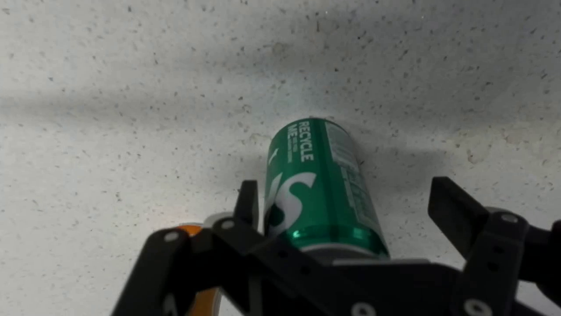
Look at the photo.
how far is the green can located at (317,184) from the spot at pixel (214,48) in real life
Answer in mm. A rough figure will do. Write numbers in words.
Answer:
ninety-three millimetres
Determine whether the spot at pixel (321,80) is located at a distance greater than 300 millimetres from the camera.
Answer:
no
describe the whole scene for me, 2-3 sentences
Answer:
A wrist or gripper camera looks down at a pale speckled surface with a green and white drink can on it. Black gripper fingers come in from the bottom, one on each side of the can. Something orange is partly hidden behind the gripper at the lower left.
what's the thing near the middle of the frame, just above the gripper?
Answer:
It's a green drink can with white lettering.
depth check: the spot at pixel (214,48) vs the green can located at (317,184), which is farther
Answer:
the spot at pixel (214,48)
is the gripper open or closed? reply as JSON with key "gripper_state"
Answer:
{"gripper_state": "open"}
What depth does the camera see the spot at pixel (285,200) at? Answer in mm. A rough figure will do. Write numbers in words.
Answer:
one hundred forty-six millimetres
